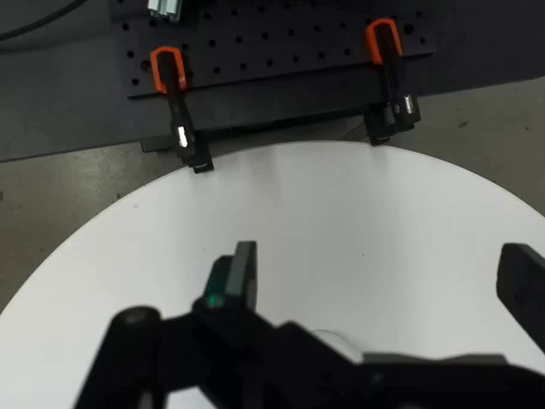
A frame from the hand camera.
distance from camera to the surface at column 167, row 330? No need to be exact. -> 0.11 metres
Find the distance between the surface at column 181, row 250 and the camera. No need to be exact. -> 0.53 metres
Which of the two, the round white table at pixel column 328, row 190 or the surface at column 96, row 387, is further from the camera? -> The round white table at pixel column 328, row 190
